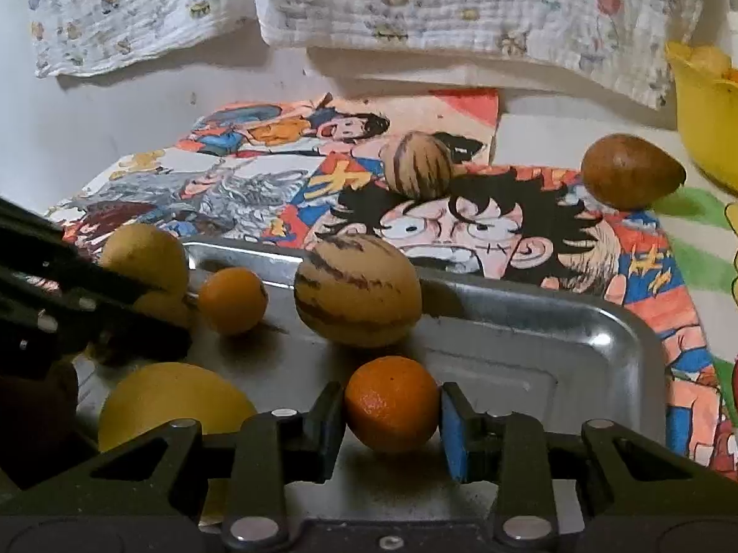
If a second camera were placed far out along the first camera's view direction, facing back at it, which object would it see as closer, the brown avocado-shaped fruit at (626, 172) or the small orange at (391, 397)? the brown avocado-shaped fruit
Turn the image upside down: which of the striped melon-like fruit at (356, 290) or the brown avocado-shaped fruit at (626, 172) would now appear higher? the striped melon-like fruit
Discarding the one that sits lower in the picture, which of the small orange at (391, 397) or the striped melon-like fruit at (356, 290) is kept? the striped melon-like fruit
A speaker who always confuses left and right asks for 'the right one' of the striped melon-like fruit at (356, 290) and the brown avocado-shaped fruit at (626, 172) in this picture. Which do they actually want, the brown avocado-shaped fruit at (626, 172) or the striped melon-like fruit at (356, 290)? the striped melon-like fruit
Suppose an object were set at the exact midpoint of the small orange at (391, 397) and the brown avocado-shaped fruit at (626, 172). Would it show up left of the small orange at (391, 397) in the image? no
